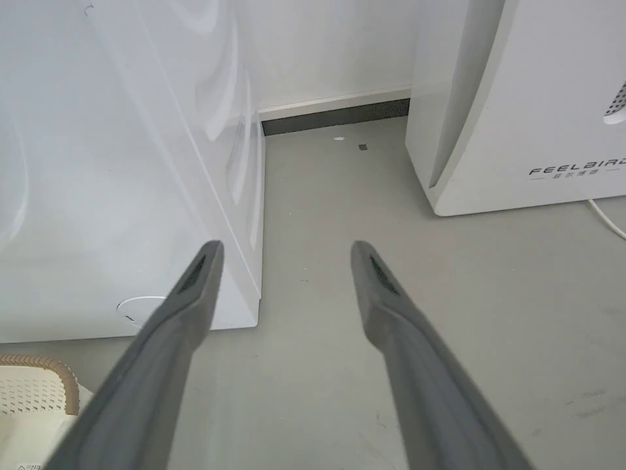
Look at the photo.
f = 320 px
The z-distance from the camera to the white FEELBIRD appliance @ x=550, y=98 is 39 cm.
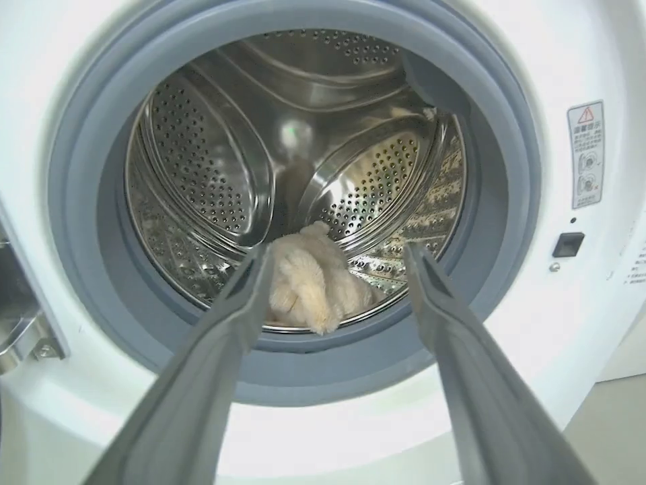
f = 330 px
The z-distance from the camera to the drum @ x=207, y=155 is 56 cm.
